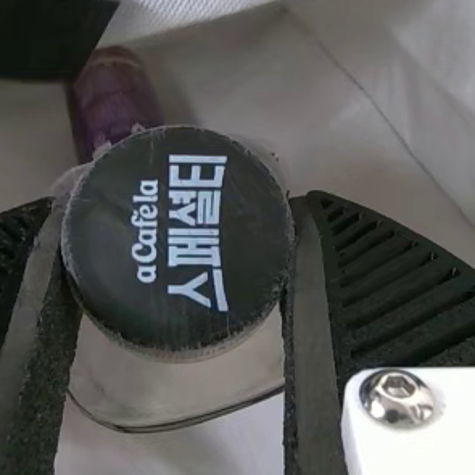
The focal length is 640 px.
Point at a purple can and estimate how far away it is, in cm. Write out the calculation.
Pixel: (110, 100)
Edges: (70, 115), (149, 78)
Size in pixels = sqrt((149 - 70)^2 + (115 - 78)^2) = 87 px
True size: about 5.6 cm
Depth = focal length * true size / size in pixels = 640 * 5.6 / 87 = 41.2 cm
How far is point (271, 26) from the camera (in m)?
0.485
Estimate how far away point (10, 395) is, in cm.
7.3
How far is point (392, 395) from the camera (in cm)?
6.4
